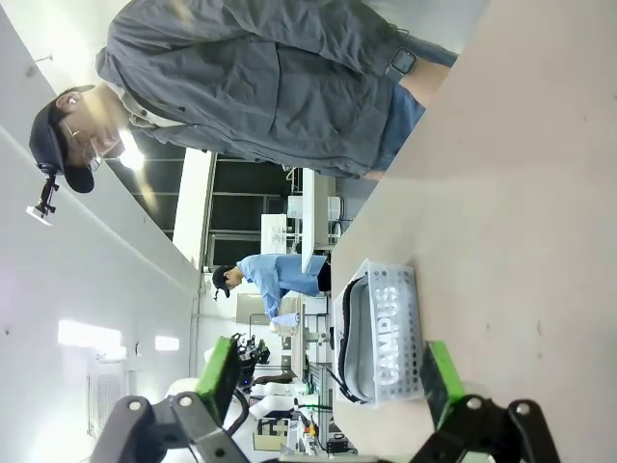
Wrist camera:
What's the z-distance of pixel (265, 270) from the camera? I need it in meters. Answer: About 2.61 meters
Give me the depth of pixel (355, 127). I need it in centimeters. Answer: About 61 centimeters
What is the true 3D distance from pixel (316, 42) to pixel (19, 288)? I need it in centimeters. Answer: About 221 centimeters
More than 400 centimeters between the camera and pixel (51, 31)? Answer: No
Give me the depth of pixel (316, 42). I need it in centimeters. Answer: About 46 centimeters
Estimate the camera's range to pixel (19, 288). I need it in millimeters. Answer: About 1601 millimeters
